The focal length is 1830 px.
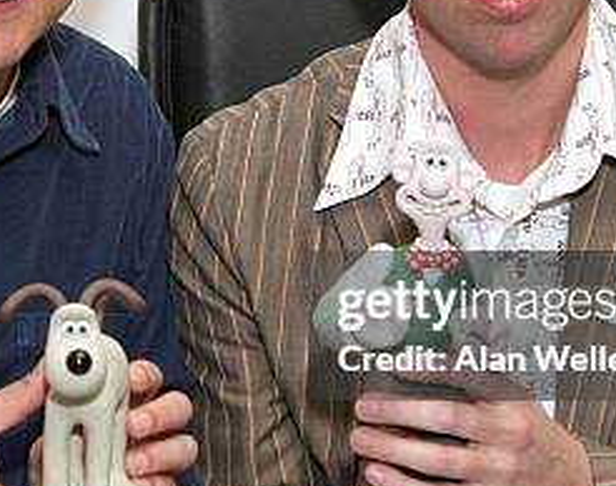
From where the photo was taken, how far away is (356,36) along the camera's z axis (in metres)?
1.74

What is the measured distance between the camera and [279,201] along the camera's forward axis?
1497mm

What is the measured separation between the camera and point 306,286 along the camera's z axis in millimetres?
1481

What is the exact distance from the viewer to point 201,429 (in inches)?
60.3

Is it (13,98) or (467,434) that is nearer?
(467,434)

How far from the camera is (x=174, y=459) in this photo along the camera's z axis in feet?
4.12

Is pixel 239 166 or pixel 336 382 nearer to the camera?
pixel 336 382

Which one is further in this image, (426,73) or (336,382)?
(426,73)

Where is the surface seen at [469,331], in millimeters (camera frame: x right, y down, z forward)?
(101, 55, 1163)

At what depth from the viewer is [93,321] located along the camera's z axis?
3.67ft

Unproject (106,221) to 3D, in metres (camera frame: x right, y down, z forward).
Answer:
(-0.16, -0.02, 1.47)

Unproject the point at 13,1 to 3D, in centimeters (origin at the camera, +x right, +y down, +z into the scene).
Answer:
(-22, -18, 134)

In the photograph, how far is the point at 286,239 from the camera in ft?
4.88

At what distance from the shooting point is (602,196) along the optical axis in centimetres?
149

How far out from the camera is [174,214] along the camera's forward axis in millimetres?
1542

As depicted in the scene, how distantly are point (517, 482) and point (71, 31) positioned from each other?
23.0 inches

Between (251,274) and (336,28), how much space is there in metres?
0.35

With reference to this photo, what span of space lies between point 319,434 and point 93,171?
10.9 inches

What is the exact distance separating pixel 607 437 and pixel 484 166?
0.24 meters

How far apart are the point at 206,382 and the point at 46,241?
195 millimetres

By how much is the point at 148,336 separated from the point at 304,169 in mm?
188
